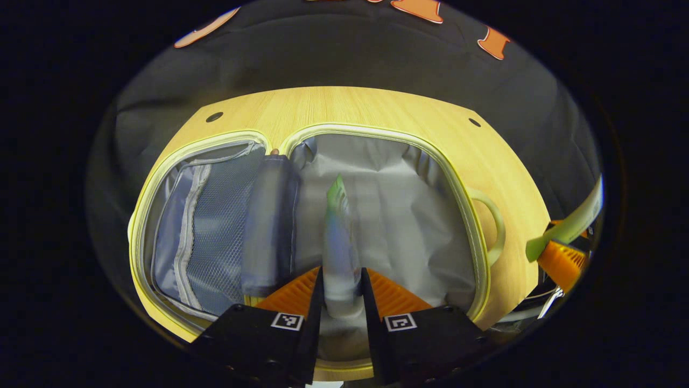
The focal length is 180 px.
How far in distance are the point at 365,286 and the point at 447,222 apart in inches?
5.99

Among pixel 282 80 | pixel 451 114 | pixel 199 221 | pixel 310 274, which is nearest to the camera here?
pixel 310 274

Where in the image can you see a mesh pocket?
(215, 216)

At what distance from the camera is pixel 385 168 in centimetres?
26.0

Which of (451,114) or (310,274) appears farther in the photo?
(451,114)

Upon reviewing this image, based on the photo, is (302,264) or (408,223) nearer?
(302,264)

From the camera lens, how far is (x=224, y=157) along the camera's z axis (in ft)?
0.715

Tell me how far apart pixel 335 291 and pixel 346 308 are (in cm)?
2.2

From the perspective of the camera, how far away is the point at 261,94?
1.407ft

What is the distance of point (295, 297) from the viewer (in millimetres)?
90

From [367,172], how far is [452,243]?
6.62 inches

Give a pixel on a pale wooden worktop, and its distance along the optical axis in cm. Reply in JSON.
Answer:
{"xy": [344, 108], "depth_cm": 39.7}

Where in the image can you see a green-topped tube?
[339,242]

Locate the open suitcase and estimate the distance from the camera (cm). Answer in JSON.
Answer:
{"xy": [377, 132], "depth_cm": 22.7}

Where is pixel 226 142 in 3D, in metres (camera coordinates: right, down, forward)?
(-0.182, -0.096, 0.210)

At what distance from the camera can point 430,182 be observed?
233mm

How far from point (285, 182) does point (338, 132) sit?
0.114 metres

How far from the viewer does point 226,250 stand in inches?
5.87

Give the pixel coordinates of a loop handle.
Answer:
(492,226)

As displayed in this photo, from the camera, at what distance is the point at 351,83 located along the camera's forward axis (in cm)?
45.4

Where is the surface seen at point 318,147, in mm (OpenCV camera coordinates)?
(-37, -83, 245)

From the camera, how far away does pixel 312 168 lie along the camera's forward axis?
256mm
